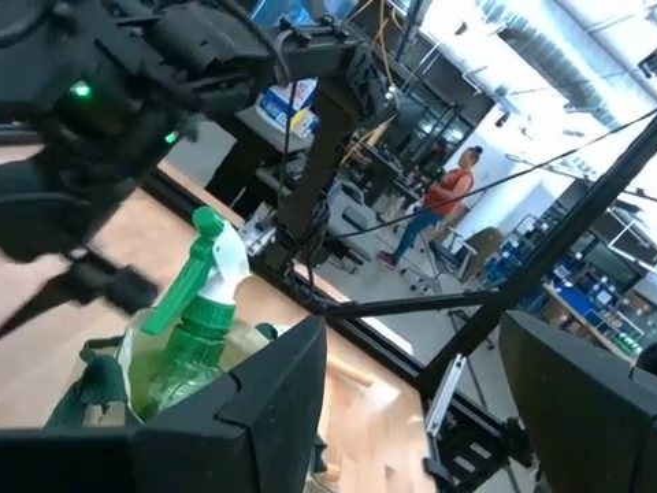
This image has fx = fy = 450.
gripper advance to level with the green spray bottle at (196, 306) = 14.8 cm
the green spray bottle at (196, 306) sideways distance from gripper = left 11.7 cm
